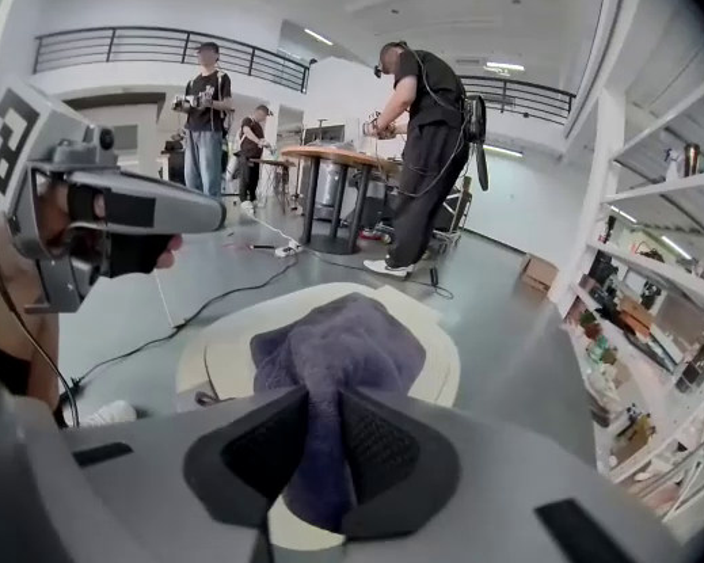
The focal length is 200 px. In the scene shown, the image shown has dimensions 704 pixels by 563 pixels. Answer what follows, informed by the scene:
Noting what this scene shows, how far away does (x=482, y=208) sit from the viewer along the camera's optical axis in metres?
4.755

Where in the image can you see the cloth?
[341,345]

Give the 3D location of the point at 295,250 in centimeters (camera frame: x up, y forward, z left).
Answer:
(23.2, 144.9, 41.5)

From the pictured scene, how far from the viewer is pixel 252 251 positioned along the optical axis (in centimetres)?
137.8

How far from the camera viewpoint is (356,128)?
11.047ft

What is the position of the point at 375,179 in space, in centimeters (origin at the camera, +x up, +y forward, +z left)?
(106.9, 204.7, -26.1)

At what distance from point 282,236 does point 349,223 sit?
0.880 meters

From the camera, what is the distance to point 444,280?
1.634 m

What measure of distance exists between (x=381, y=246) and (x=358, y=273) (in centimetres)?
85.4

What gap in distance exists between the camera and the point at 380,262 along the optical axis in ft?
4.745

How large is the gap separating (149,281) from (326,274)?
103.1 centimetres

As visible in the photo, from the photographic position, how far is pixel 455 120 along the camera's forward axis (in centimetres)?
86.2

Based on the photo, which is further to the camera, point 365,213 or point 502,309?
point 365,213

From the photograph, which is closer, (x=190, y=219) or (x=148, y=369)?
(x=190, y=219)

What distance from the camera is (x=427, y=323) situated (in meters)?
0.262

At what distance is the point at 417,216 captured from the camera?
1.161m

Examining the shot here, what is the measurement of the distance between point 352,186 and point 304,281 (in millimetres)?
1552

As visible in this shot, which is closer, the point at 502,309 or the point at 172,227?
the point at 172,227
